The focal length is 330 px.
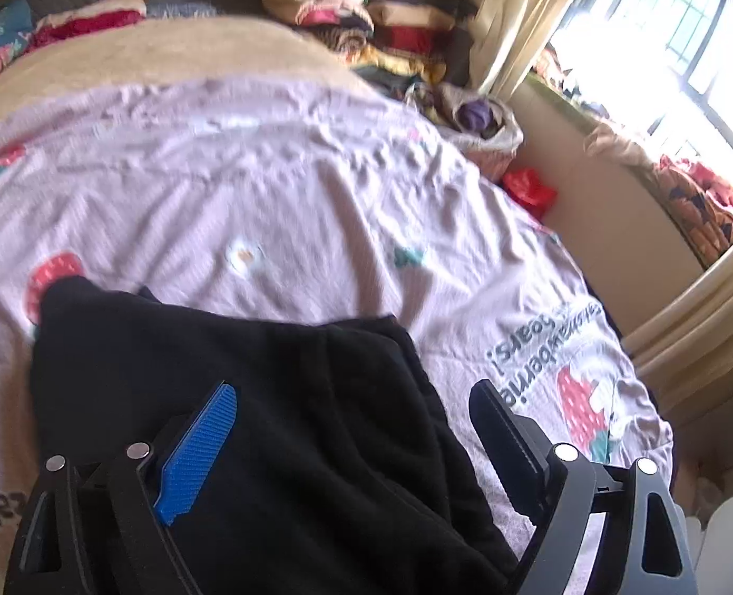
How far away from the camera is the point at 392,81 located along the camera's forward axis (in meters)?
1.266

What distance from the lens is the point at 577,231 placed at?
1.282m

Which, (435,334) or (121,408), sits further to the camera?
(435,334)

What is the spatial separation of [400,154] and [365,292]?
0.865 ft

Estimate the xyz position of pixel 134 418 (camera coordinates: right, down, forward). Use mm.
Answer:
(-105, 56, 113)

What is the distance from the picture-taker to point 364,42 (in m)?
1.060

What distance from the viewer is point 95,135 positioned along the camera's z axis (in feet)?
0.770

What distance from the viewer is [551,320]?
11.78 inches

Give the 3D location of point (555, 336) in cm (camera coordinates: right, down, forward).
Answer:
(19.5, 4.0, 29.2)

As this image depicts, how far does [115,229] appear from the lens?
0.630 ft

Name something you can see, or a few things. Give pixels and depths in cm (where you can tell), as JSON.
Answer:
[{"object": "bright window", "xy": [667, 59]}, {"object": "black garment", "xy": [256, 439]}, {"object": "cream curtain", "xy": [520, 28]}, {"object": "pink strawberry-print bedsheet", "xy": [256, 185], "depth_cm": 27.2}]

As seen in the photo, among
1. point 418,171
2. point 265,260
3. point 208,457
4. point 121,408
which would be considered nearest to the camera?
point 208,457

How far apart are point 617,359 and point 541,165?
1360mm

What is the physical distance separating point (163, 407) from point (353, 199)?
0.237m

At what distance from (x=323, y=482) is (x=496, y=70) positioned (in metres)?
1.736

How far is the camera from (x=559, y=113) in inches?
46.31

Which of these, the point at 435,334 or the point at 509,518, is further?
the point at 435,334

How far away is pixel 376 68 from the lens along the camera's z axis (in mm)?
1181
